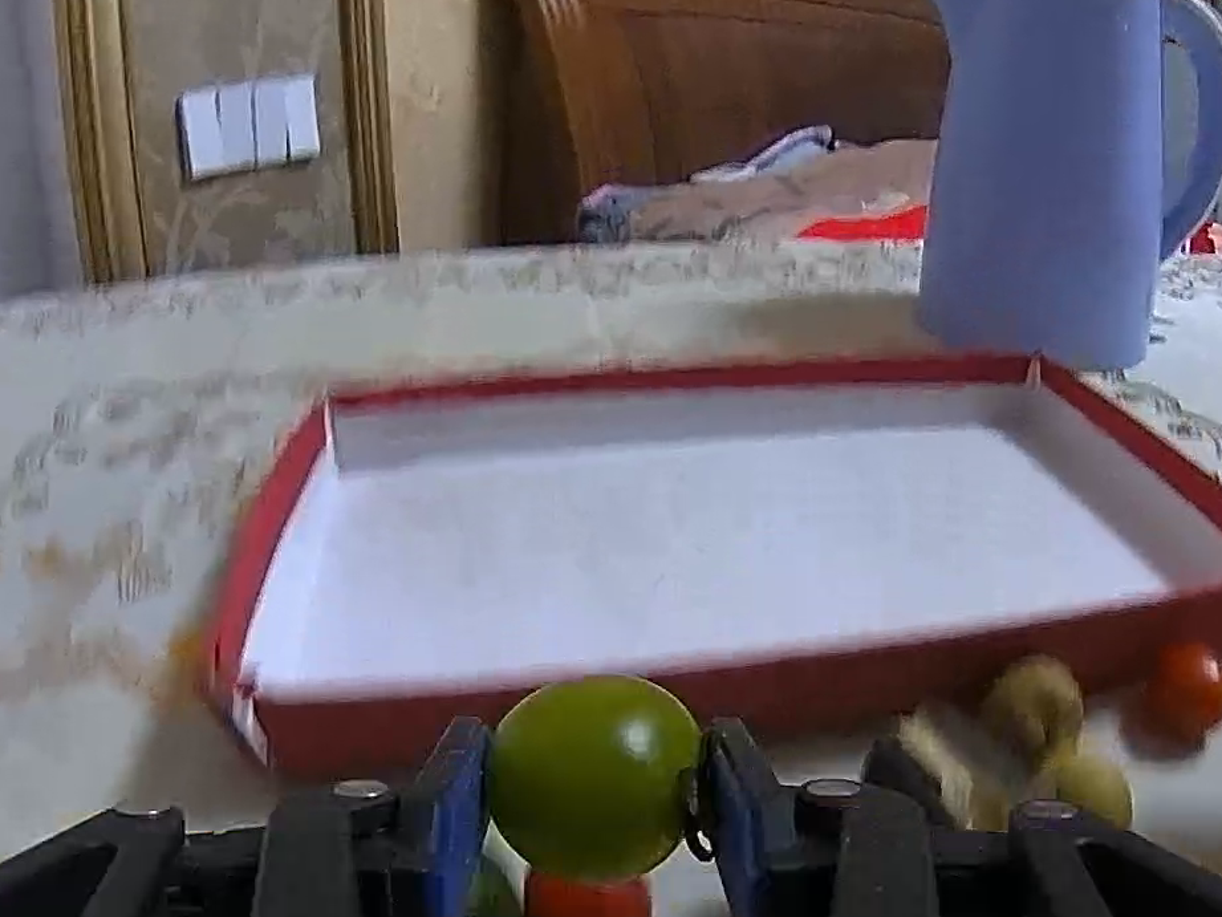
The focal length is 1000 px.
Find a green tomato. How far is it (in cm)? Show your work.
Position in the image: (587, 767)
Endpoints: (572, 877), (608, 676)
Size in the image = sqrt((608 - 572)^2 + (877 - 676)^2) = 204 px
Real size ≈ 3.0 cm
Distance from the camera = focal length * real size / size in the image = 1000 * 3.0 / 204 = 14.7 cm
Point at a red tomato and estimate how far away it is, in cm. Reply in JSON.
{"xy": [1190, 696], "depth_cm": 23.4}
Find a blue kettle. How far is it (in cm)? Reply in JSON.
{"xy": [1058, 210], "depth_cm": 48.8}
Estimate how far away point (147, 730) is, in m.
0.25
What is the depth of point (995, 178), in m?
0.50
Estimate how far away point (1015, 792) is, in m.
0.19
